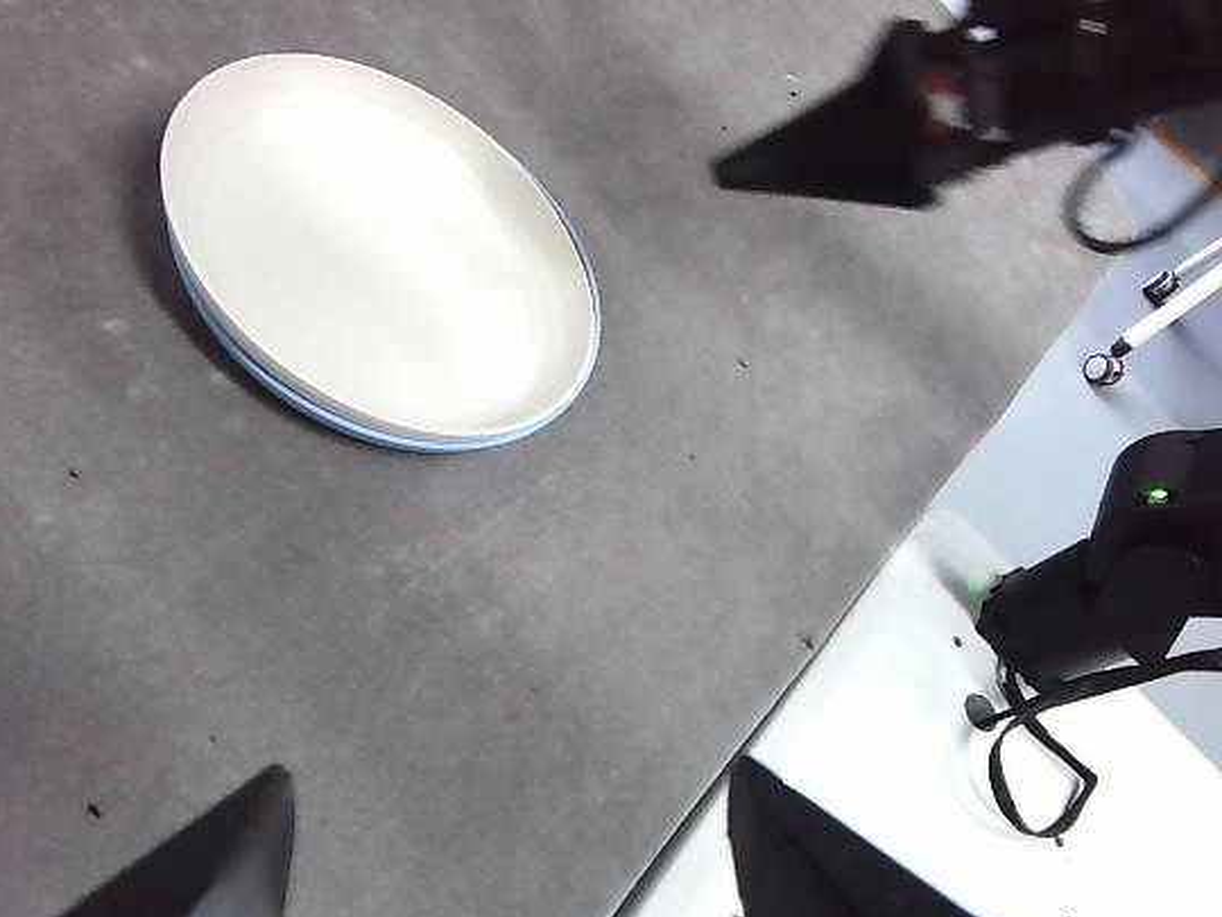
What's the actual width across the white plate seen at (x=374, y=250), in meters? 0.21 m.
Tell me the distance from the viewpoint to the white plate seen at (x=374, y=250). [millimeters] 483 mm.
